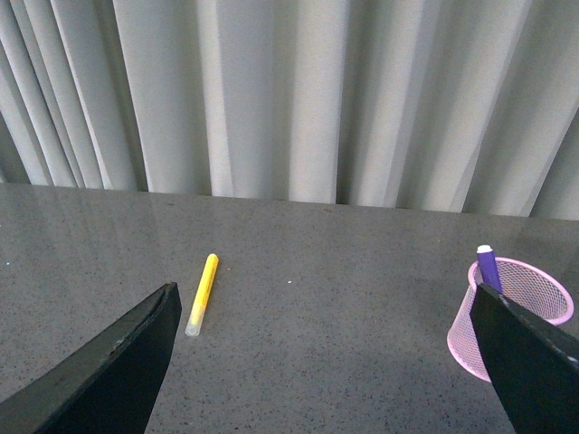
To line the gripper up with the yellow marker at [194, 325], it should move 11 centimetres to the left and 23 centimetres down.
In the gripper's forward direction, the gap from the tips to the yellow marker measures 21 centimetres.
